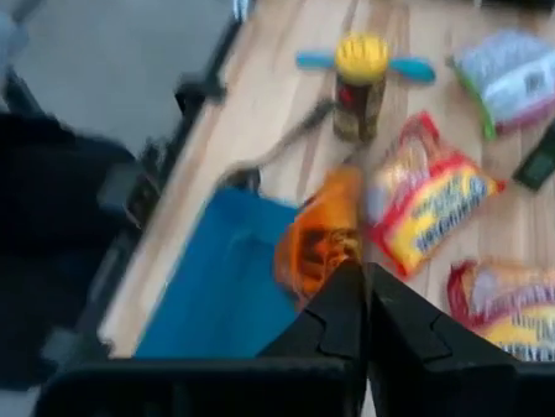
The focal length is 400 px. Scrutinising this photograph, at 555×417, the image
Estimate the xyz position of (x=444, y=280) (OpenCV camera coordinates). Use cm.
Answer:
(15.5, 6.7, 35.5)

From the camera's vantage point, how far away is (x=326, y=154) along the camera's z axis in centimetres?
43.7

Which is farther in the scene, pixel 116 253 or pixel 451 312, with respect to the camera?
pixel 116 253

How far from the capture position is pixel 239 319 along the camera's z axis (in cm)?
35.9

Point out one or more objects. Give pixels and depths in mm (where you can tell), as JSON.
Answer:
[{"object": "container", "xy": [215, 292], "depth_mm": 373}, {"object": "packet", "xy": [317, 243]}]

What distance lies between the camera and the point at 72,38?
189.4 cm

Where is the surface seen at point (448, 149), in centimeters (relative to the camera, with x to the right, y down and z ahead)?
(16.8, -5.8, 37.8)

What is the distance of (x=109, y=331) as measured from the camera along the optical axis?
0.368 metres

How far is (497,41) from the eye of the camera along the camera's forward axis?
0.438 metres

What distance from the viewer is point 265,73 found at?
1.659 ft

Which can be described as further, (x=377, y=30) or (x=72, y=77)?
(x=72, y=77)

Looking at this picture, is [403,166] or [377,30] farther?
[377,30]

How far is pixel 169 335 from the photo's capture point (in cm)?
33.1

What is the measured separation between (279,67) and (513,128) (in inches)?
11.41

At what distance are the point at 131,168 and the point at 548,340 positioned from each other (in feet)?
1.223

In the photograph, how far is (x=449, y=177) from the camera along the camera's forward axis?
1.176 ft

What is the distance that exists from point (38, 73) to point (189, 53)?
629 mm

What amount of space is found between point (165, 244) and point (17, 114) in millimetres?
562
